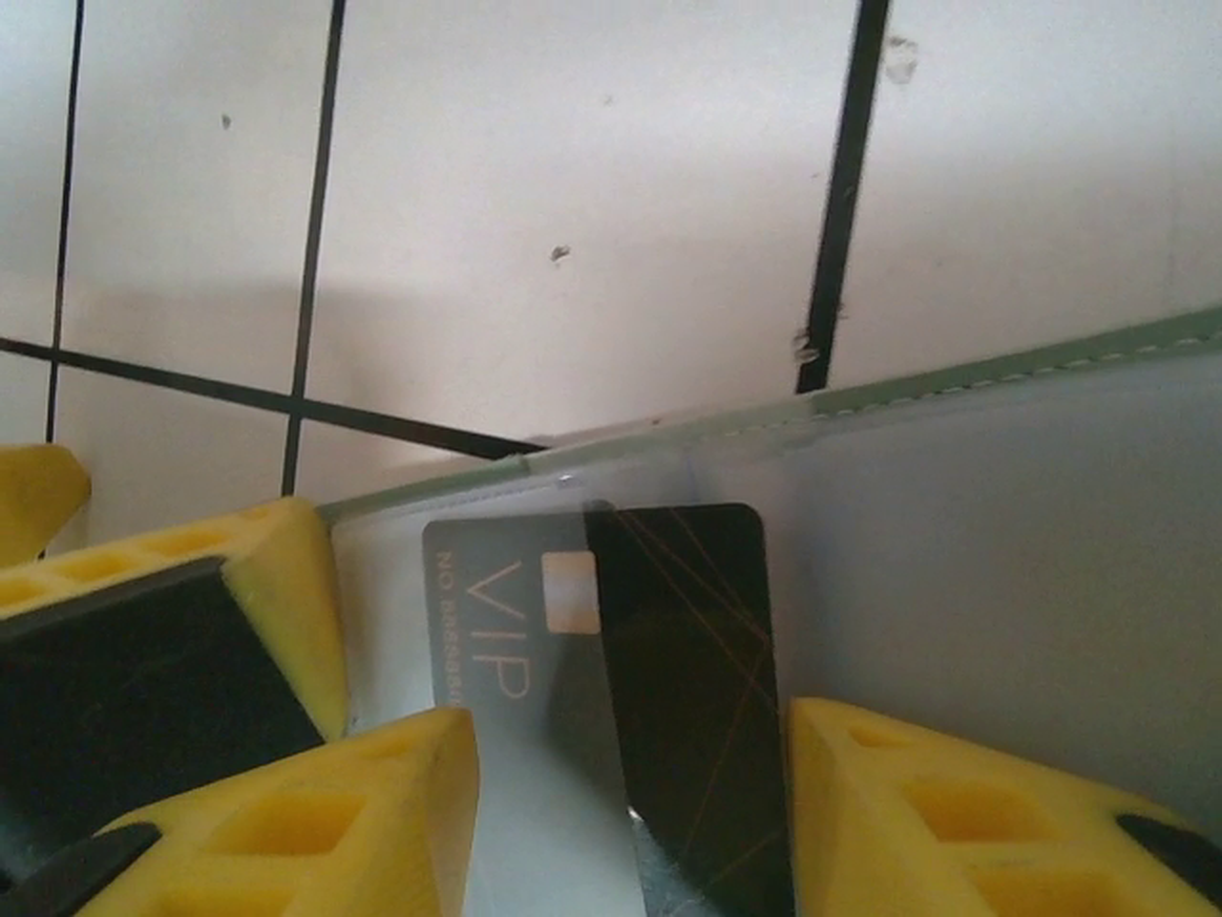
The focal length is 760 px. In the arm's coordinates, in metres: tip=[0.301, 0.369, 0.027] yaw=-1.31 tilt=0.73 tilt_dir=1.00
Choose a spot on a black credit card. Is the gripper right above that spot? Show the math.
Black credit card: pixel (678, 650)
Spot straight below the gripper: (662, 725)
Offset right in the picture ≈ 0.003 m
Offset up in the picture ≈ 0.011 m
Picture right, in the arm's axes = (cos(yaw), sin(yaw)) = (cos(-1.31), sin(-1.31)) = (0.258, -0.966)
Picture up, in the arm's axes = (-sin(yaw), cos(yaw)) = (0.966, 0.258)
Move = offset right × picture right + offset up × picture up = 0.003 × (0.258, -0.966) + 0.011 × (0.966, 0.258) = (0.011, 0.000) m
Target = tip + move = (0.301, 0.369) + (0.011, 0.000) = (0.312, 0.369) m
Distance to move = √(0.011² + 0.000²) = 0.011 m
Lined up (within 0.02 m)? 0.011 < 0.02, so yes
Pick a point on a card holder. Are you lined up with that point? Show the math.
Card holder: pixel (993, 516)
Spot straight below the gripper: (662, 725)
Offset right in the picture ≈ 0.040 m
Offset up in the picture ≈ 0.027 m
Picture right, in the arm's axes = (cos(yaw), sin(yaw)) = (cos(-1.31), sin(-1.31)) = (0.258, -0.966)
Picture up, in the arm's axes = (-sin(yaw), cos(yaw)) = (0.966, 0.258)
Move = offset right × picture right + offset up × picture up = 0.040 × (0.258, -0.966) + 0.027 × (0.966, 0.258) = (0.036, -0.032) m
Target = tip + move = (0.301, 0.369) + (0.036, -0.032) = (0.337, 0.337) m
Distance to move = √(0.036² + (-0.032)²) = 0.048 m
Lined up (within 0.02 m)? 0.048 ≥ 0.02, so no
